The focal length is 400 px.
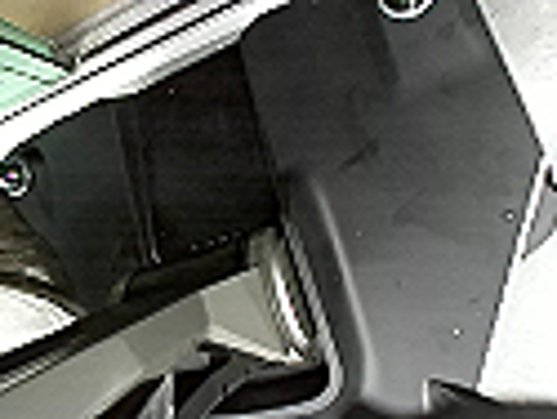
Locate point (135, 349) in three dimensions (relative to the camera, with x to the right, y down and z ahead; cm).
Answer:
(-6.5, 6.4, 18.0)

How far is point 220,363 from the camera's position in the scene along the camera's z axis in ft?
0.883

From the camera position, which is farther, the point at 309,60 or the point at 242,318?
the point at 309,60

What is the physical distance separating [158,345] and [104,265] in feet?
1.067

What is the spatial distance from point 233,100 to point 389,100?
163mm

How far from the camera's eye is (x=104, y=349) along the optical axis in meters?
0.161

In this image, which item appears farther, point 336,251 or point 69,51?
point 69,51

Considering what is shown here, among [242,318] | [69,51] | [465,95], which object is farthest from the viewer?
[69,51]

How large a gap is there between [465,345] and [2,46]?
82.5 cm

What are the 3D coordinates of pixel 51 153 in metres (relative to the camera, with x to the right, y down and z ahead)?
(-0.308, -0.076, 0.522)

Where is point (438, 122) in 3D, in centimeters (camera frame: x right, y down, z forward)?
(14.6, -8.0, 38.4)

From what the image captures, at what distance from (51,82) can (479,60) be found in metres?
0.819

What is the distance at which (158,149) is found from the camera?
474 millimetres

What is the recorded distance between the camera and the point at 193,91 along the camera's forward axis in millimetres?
463

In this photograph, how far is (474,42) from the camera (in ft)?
1.246

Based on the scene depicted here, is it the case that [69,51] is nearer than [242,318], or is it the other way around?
[242,318]

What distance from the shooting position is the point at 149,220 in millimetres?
469

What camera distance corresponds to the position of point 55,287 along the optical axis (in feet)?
1.003

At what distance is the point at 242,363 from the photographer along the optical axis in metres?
0.282

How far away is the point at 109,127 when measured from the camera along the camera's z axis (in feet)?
1.632

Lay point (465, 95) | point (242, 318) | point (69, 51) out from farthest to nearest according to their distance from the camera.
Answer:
point (69, 51), point (465, 95), point (242, 318)

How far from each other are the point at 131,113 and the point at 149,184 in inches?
3.82

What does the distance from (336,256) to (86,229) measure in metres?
0.316
